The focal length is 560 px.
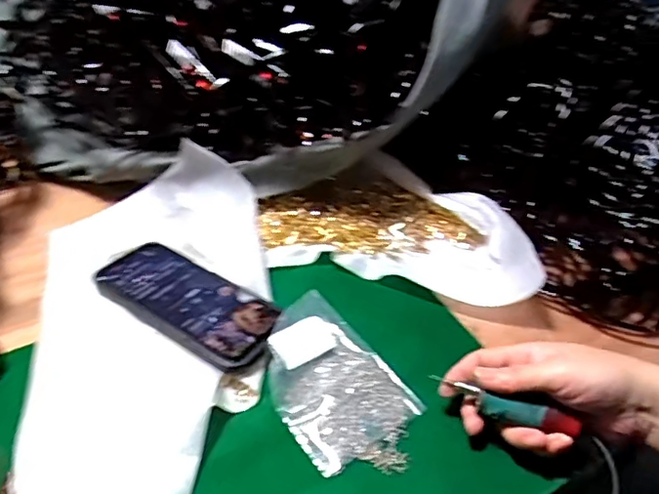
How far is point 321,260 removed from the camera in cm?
53.6

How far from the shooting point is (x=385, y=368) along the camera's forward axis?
0.453 m

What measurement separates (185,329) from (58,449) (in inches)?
4.76

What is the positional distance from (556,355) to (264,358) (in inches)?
8.23

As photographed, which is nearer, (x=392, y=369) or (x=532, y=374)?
(x=532, y=374)

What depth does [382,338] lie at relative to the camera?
0.474 meters

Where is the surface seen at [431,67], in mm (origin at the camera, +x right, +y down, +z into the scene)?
(94, -167, 534)

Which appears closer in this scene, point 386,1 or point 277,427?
point 277,427

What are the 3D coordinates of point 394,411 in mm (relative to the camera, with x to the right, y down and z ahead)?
(49, 123, 427)

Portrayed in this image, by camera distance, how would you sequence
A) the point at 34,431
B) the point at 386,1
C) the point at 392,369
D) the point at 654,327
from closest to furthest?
1. the point at 34,431
2. the point at 392,369
3. the point at 654,327
4. the point at 386,1

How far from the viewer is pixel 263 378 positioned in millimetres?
427

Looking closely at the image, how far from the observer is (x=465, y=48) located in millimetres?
557

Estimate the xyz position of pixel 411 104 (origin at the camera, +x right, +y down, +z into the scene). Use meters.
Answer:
(0.080, -0.140, 0.562)

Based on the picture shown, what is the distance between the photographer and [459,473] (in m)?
0.401

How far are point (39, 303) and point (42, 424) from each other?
116mm

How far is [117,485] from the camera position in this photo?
14.10 inches

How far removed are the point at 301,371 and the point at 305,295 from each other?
0.076 m

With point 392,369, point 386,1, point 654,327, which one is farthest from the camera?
point 386,1

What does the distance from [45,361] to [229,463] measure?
0.543 ft

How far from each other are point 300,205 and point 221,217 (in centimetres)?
9.0

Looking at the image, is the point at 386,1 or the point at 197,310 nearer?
the point at 197,310

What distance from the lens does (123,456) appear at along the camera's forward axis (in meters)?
0.373

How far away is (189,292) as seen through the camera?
1.562 feet
